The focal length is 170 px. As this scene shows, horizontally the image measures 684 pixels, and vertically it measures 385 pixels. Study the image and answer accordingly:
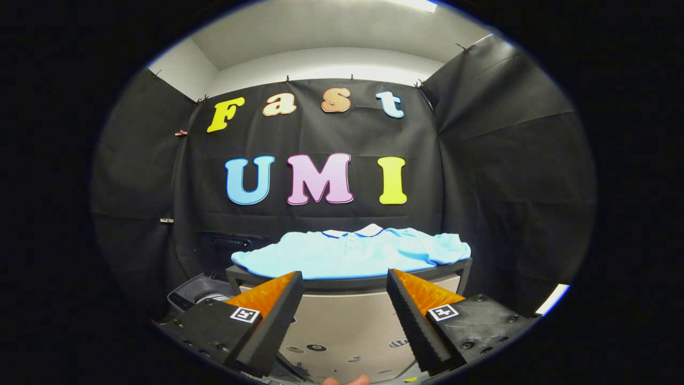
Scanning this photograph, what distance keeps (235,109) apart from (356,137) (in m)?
0.92

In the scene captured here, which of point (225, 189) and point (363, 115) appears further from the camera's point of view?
point (363, 115)

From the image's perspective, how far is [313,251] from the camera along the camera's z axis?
0.31 metres

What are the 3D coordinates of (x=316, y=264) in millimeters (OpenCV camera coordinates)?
(-45, 112, 246)

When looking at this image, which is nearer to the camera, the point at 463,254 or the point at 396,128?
the point at 463,254

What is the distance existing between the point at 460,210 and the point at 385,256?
830 millimetres

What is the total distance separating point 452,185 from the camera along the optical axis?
904mm

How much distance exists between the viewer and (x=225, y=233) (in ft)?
1.73

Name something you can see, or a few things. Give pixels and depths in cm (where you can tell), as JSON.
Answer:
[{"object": "light blue polo shirt", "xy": [352, 251], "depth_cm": 30.9}, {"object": "dark-rimmed stand", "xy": [352, 283], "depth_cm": 21.1}, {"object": "grey washing machine", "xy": [197, 294]}]

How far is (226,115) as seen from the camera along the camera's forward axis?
893mm

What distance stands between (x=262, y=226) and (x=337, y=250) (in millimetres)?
710

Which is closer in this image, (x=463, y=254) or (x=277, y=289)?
(x=277, y=289)

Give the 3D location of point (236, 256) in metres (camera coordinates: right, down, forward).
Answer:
(-0.180, 0.107, 0.236)

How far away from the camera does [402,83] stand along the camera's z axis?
1069mm

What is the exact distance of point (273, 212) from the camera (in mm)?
897

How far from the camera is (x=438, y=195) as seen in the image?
96.2 cm

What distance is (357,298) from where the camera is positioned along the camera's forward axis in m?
0.21

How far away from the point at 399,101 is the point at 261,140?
38.98 inches
